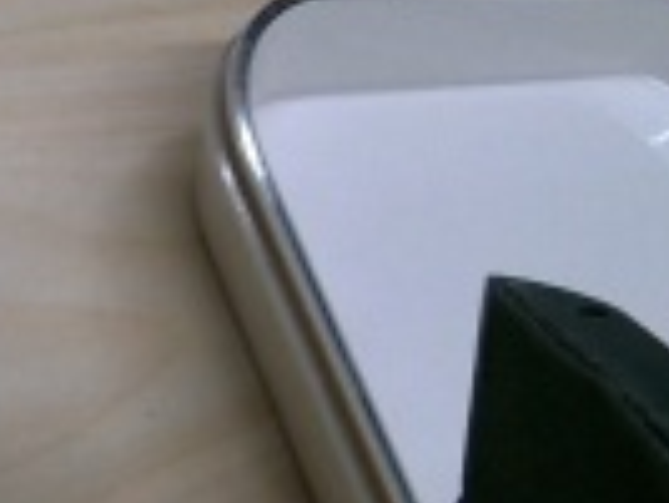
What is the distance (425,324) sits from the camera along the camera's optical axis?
18.6 centimetres

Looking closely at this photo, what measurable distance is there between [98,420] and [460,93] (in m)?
0.108

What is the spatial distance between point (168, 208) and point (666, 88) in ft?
0.427

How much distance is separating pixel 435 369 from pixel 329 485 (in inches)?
1.56

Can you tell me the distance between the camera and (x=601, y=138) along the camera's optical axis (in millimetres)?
242

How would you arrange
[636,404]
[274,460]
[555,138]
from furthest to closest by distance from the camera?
[555,138] → [274,460] → [636,404]

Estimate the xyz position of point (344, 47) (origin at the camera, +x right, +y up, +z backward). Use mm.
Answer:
(1, 35, -195)

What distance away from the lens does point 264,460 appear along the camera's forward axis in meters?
0.160

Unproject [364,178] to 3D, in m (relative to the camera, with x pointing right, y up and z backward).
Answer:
(0.004, 0.012, -0.194)

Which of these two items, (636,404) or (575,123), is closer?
(636,404)

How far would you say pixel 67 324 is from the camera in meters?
0.151

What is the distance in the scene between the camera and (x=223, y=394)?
16.1 centimetres

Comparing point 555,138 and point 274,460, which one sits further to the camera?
point 555,138

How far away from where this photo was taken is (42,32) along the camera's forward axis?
17.4 cm

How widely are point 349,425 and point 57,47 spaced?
0.079 m

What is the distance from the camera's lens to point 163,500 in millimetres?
146

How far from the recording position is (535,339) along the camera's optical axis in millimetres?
95

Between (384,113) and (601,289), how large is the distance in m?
0.054

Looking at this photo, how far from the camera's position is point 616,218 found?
0.763ft

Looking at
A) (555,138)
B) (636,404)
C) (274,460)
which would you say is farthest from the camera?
(555,138)

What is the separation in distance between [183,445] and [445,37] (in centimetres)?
9.6

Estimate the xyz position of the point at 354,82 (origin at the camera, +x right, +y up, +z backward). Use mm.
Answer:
(3, 30, -202)
